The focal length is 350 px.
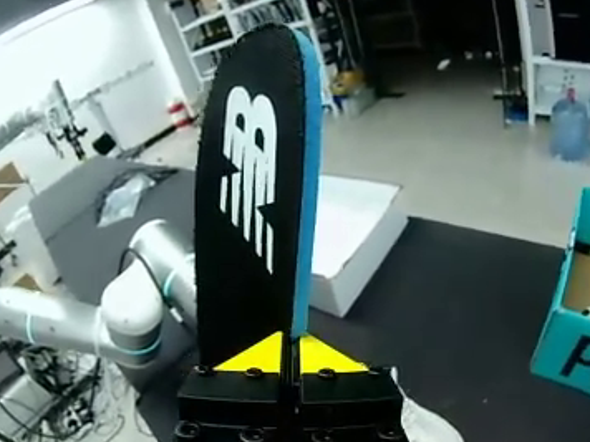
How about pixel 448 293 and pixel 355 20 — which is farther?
pixel 355 20

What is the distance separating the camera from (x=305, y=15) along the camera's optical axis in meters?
3.07

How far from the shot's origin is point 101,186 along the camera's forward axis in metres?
1.69

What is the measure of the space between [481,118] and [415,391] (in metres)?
2.89

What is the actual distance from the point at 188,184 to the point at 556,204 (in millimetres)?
1956

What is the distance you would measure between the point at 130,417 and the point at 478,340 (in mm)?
1569

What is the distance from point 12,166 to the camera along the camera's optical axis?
3103 mm

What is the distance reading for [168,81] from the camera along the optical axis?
15.384ft

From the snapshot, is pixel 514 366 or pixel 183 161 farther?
pixel 183 161

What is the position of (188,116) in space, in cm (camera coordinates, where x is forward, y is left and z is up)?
(502.4, 163.1, 158.5)

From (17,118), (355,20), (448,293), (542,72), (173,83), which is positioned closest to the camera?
(448,293)

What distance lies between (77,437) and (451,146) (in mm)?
3093

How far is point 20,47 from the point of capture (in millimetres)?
3025

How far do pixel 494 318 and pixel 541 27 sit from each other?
268.3 centimetres

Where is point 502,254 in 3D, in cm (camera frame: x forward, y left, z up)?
(60.6, -41.0, -6.8)

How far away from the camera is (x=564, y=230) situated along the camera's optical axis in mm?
1472

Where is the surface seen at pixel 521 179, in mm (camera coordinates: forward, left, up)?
(1905, -1449, 255)

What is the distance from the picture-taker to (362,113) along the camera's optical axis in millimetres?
3482

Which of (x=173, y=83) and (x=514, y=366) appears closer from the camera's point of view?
(x=514, y=366)

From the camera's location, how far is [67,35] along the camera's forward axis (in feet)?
11.29

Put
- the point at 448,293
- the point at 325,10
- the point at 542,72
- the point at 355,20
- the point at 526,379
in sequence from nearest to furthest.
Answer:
the point at 526,379 → the point at 448,293 → the point at 542,72 → the point at 325,10 → the point at 355,20

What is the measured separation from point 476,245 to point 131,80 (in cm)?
492.6

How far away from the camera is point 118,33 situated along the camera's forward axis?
3.95 m
